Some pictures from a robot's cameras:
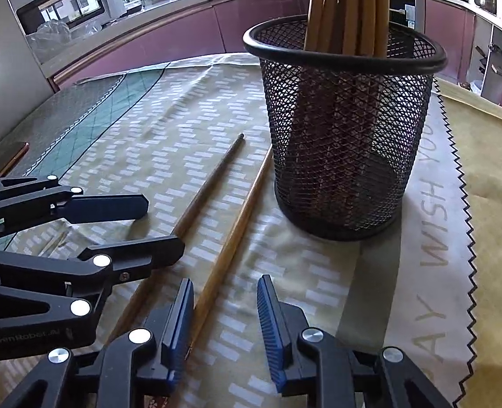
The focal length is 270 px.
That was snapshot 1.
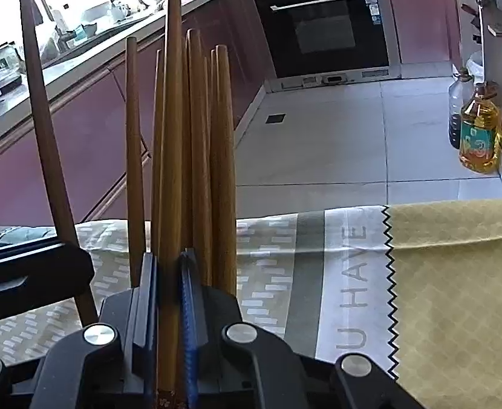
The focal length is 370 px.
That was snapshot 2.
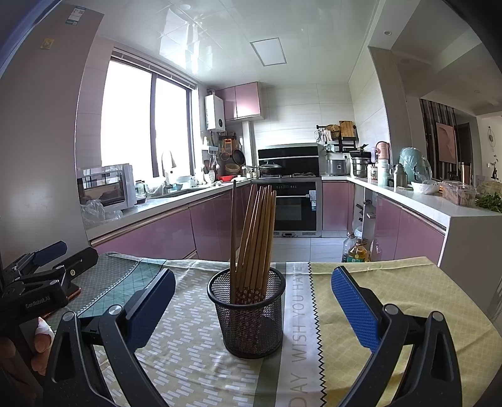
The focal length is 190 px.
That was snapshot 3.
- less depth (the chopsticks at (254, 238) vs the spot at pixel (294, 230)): chopsticks at (254, 238)
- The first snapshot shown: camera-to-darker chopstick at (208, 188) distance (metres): 0.181
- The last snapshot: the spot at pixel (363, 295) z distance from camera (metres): 0.076
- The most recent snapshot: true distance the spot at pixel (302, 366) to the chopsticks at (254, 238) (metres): 0.180
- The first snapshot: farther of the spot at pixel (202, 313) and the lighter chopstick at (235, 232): lighter chopstick at (235, 232)
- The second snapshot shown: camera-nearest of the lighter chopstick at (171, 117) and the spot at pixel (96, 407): spot at pixel (96, 407)
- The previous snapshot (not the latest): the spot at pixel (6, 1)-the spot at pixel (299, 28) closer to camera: spot at pixel (6, 1)
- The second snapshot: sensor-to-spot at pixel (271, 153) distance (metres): 1.831
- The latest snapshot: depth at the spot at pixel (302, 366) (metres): 0.172
